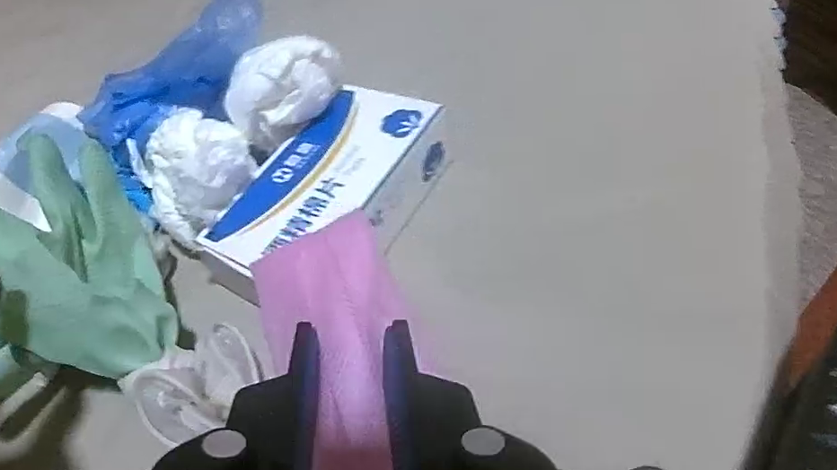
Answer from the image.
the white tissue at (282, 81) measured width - 51 mm.
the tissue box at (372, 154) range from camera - 213 mm.
